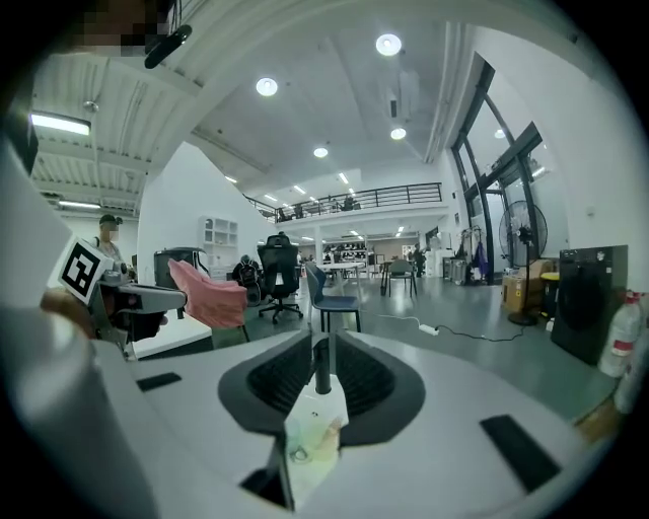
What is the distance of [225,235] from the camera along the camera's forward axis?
128.91 inches

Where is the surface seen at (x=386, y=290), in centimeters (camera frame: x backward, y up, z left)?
(-336.3, -76.6, -143.4)

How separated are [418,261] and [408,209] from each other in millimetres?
2286

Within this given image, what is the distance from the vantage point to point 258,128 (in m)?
4.242

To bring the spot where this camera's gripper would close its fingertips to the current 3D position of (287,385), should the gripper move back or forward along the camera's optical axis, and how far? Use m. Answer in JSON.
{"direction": "back", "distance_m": 0.037}

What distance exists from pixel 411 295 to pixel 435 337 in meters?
1.689

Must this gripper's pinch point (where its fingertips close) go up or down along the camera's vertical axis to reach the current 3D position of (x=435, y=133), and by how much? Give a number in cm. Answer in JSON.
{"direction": "up", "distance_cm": 380.9}

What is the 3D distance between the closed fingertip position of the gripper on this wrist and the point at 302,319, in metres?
2.060

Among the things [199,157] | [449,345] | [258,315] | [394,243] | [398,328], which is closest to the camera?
[449,345]

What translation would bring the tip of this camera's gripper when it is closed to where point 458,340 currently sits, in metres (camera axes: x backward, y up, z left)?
(-0.969, -0.737, -1.284)

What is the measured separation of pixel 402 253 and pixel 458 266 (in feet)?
11.075

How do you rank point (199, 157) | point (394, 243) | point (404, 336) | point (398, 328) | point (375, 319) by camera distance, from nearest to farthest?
point (404, 336), point (398, 328), point (375, 319), point (199, 157), point (394, 243)

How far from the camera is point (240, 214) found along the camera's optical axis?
3786 mm

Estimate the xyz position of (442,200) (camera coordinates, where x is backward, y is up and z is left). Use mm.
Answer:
(-4625, 2106, -4325)

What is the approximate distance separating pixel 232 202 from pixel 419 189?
6.191 metres

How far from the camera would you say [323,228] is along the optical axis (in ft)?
21.843

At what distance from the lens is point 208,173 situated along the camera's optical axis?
2.845 metres

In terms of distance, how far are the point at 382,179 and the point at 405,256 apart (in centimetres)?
351.0

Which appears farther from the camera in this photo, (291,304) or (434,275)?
(434,275)

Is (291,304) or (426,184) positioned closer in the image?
(291,304)

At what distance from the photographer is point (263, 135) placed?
4598mm

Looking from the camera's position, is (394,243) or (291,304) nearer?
(291,304)

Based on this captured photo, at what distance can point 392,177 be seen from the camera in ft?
17.807

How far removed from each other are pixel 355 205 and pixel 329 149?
8.337ft

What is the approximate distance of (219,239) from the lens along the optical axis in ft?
10.201

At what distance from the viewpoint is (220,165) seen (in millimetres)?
5907

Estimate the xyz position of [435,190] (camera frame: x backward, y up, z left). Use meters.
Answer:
(-4.726, 2.522, -4.133)
